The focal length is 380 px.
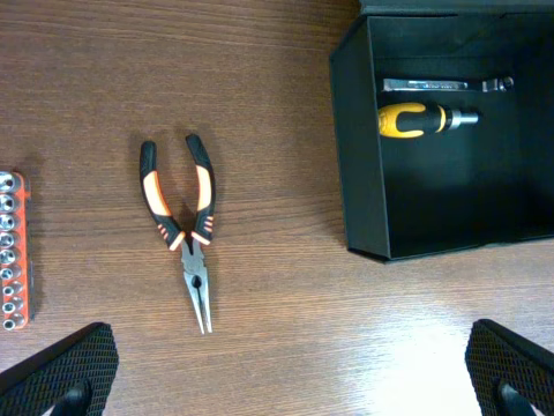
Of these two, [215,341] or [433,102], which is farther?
[433,102]

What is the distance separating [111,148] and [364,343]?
28.3 cm

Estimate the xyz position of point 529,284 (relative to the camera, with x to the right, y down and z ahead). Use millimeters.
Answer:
(264, 80, 377)

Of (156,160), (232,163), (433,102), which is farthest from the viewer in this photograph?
(433,102)

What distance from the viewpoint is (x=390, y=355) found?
13.88 inches

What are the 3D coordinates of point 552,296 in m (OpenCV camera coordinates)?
(0.292, 0.094, 0.381)

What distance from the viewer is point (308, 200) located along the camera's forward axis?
341 millimetres

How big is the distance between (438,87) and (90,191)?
32.4 cm

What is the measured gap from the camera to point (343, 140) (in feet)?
1.082

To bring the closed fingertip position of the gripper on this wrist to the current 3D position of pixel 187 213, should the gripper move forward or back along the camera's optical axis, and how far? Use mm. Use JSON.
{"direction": "forward", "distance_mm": 229}

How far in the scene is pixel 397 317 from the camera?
1.161 feet

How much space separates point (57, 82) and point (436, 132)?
0.330 m

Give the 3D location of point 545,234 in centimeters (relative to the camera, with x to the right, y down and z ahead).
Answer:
(22.1, 2.1, 29.6)

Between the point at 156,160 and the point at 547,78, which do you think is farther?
the point at 547,78

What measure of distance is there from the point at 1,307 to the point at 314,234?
0.259m

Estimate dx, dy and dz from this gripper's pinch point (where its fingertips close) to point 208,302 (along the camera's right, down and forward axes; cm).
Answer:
(-6.1, 4.5, 22.4)

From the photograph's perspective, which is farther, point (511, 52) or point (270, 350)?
point (511, 52)

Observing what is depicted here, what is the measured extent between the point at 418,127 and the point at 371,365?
8.84 inches

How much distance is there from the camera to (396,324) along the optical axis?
35.3 cm

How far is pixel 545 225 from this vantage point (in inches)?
13.25

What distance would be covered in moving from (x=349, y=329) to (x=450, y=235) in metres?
0.134

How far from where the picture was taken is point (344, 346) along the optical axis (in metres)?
0.345

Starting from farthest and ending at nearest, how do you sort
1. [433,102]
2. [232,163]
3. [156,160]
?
[433,102] → [232,163] → [156,160]

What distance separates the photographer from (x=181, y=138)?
0.324 metres

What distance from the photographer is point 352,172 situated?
31.7cm

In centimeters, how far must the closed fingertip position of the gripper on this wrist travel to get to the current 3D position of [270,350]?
25.7

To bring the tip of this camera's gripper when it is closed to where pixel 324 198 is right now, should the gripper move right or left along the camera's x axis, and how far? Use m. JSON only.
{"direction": "right", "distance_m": 0.041}
